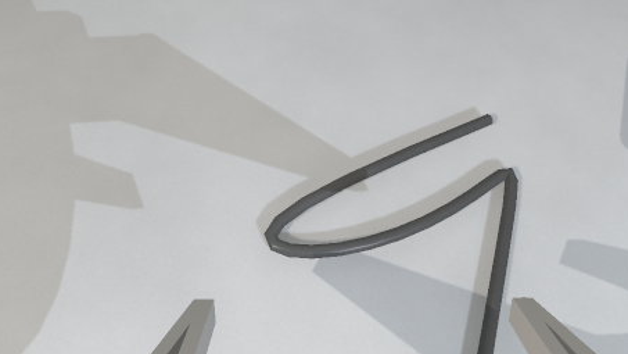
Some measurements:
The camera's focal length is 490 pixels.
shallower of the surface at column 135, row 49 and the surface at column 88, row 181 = The surface at column 88, row 181
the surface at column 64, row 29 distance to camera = 181 mm
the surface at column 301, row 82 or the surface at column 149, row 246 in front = The surface at column 149, row 246
